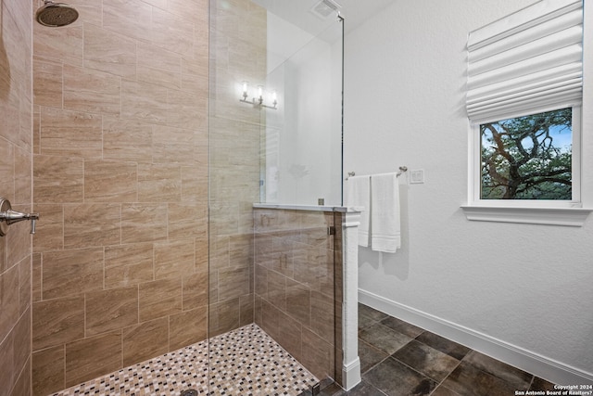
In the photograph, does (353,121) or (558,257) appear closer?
(558,257)

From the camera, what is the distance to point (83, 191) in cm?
137

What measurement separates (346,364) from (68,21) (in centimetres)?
206

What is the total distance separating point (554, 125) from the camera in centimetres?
146

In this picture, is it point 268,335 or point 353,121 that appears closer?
point 268,335

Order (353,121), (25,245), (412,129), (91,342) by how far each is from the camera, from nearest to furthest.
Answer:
(25,245) < (91,342) < (412,129) < (353,121)

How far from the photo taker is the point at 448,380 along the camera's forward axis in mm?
1363

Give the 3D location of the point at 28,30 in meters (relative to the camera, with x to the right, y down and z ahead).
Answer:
(-1.31, -0.82, 1.20)

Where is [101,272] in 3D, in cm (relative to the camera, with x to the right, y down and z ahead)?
(-113, 43, 142)

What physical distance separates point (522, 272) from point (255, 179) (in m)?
1.72

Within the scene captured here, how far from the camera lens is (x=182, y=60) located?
1.66 m

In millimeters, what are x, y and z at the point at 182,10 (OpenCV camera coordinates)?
(-767, -1265, 1658)

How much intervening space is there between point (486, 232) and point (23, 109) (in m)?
2.64

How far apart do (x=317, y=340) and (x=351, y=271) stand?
0.45m

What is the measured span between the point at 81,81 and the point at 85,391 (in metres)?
1.69

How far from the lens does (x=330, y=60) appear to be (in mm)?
1579

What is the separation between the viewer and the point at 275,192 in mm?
1549

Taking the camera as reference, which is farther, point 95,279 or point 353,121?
point 353,121

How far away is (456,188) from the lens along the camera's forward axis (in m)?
1.78

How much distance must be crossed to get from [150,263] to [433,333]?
6.82ft

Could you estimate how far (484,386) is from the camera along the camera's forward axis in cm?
133

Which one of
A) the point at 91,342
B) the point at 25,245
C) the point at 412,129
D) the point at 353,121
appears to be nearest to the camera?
the point at 25,245

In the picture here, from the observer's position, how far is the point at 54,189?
4.26 feet
